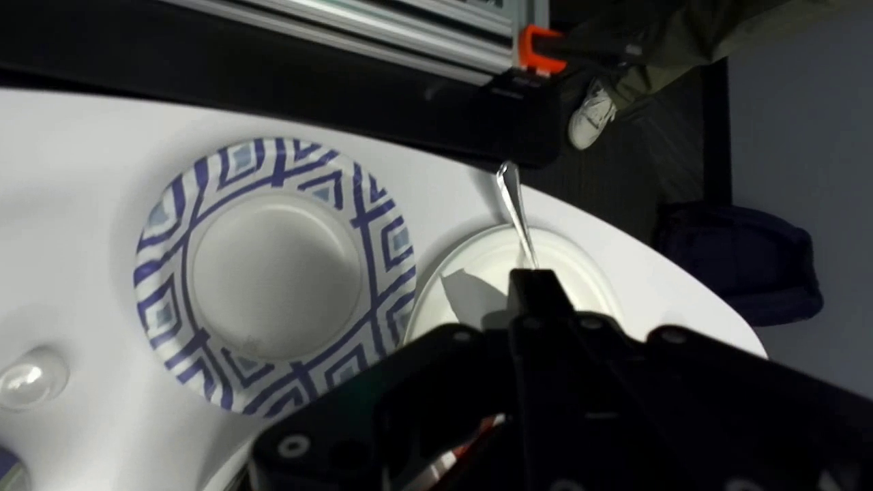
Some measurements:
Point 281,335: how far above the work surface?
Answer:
0.0 centimeters
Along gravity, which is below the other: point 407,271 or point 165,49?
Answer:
Point 165,49
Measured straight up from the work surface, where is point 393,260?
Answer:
2.9 centimeters
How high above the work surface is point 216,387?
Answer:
3.6 centimeters
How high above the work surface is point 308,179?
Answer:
1.9 centimeters
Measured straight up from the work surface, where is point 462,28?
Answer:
3.7 centimeters
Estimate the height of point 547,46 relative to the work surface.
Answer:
4.9 centimeters
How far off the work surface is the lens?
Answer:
31.0 centimeters
